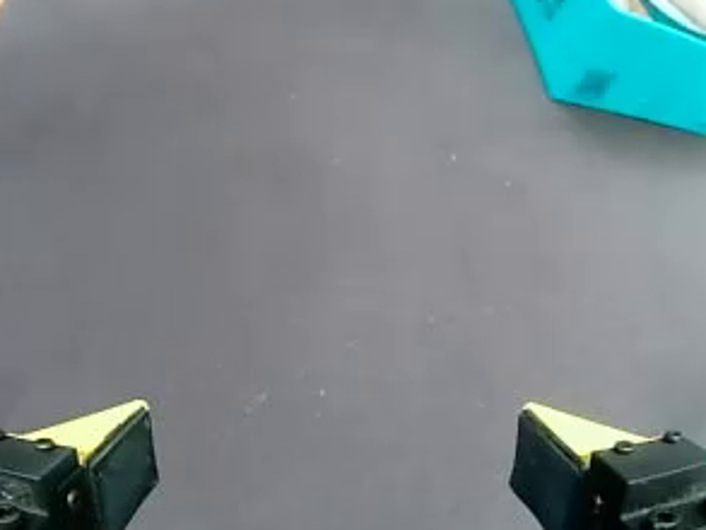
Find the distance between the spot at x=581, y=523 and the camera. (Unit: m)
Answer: 0.08 metres, roughly.
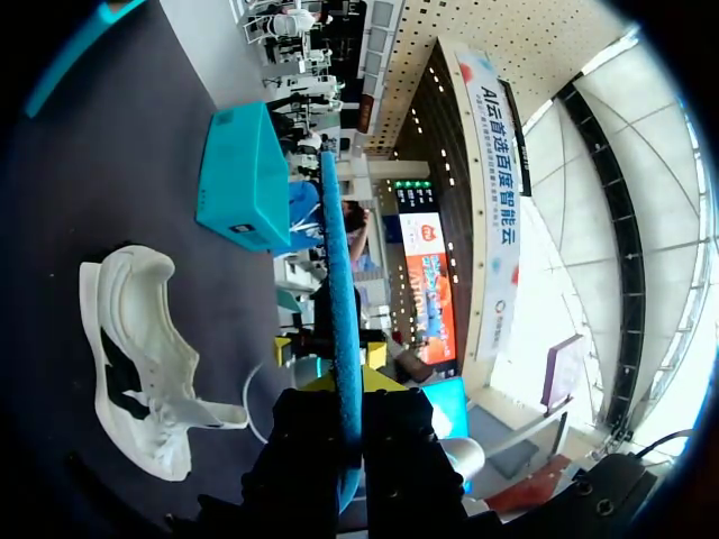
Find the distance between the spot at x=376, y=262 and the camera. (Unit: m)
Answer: 6.45 metres, roughly.
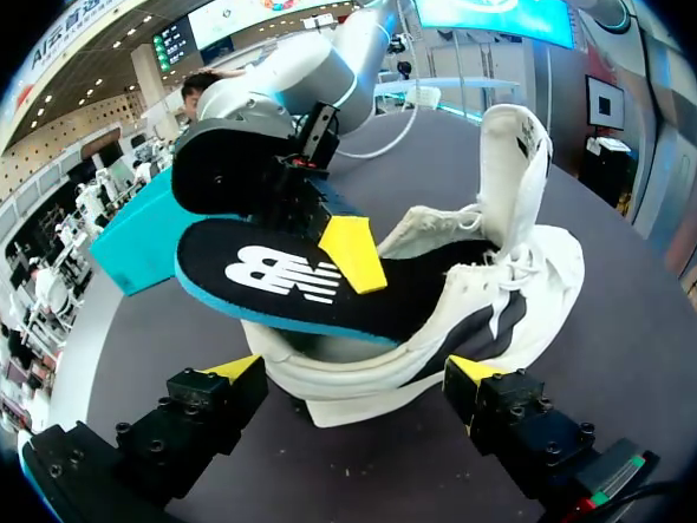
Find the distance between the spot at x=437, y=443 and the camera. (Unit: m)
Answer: 0.13 metres, roughly.
